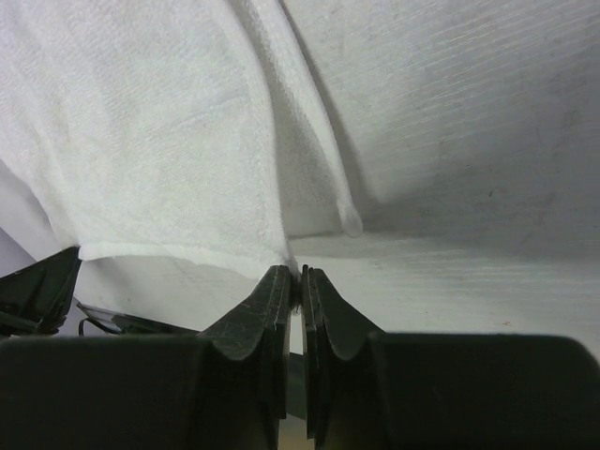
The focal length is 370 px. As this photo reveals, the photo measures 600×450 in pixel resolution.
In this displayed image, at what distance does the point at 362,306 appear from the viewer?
0.618 ft

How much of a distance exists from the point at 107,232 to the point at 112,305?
28.8 centimetres

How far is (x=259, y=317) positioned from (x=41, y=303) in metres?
0.37

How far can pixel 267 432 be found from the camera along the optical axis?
0.07m

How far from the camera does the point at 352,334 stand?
7.8 cm

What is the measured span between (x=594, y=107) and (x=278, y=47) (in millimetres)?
86

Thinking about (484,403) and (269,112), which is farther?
(269,112)

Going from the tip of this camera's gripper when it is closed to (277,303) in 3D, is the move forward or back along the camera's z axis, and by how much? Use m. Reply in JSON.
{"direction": "back", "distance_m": 0.050}

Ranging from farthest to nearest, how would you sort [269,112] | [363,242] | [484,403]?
1. [363,242]
2. [269,112]
3. [484,403]

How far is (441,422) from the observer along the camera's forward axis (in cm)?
2.8

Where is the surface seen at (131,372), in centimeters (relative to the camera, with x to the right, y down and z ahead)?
(-1.4, 1.2, 3.0)

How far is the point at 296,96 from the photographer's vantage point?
0.411ft

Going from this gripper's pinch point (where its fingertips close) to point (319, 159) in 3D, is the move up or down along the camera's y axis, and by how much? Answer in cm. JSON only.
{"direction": "up", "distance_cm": 4.3}

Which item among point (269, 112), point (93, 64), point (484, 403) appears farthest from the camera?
point (93, 64)

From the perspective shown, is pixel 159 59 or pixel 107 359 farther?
pixel 159 59

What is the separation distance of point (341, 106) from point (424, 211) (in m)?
0.05

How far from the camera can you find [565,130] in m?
0.09

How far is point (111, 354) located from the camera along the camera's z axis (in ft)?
0.10

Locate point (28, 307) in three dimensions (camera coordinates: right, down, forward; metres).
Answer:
(-0.263, 0.081, 0.356)

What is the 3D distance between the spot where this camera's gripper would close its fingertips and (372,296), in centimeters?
5.1

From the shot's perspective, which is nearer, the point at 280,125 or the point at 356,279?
the point at 280,125

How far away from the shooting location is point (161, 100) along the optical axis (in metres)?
0.17

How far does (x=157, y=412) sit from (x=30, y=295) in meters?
0.42

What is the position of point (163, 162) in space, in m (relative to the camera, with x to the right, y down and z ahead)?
(-0.073, -0.033, 0.199)

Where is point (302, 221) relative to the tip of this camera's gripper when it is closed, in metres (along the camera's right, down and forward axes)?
(0.005, -0.020, 0.022)

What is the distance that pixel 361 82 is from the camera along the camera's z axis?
11.2 centimetres
